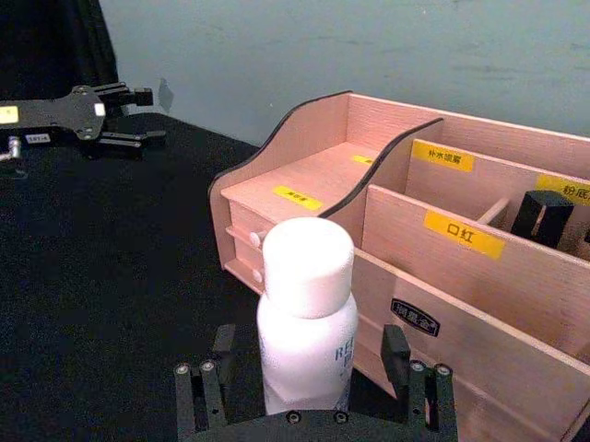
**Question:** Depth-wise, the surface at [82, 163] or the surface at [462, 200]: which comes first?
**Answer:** the surface at [462, 200]

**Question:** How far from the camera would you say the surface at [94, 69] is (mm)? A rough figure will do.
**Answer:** 854 mm

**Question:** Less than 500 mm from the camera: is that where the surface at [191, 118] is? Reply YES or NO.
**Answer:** NO

